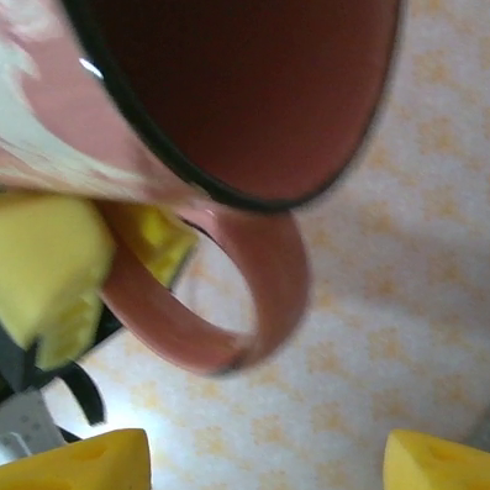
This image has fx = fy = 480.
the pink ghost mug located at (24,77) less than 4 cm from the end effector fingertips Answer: No.
